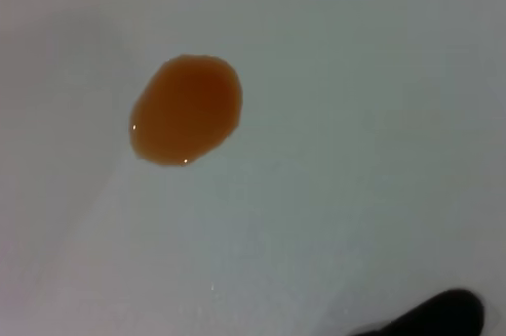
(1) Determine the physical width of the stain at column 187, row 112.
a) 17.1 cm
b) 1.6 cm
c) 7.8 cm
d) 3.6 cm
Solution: d) 3.6 cm
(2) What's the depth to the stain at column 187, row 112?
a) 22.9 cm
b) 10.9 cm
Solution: a) 22.9 cm
